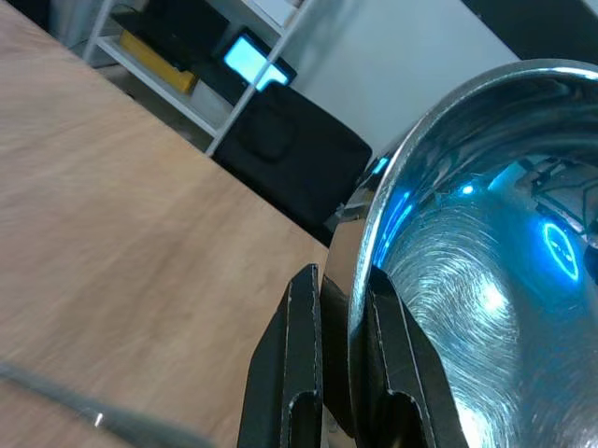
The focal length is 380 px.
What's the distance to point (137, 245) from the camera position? 247 mm
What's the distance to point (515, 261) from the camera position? 143 mm
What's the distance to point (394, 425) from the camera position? 66 mm
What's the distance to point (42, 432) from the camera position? 156 mm
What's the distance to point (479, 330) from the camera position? 130 mm
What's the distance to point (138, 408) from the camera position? 184 mm
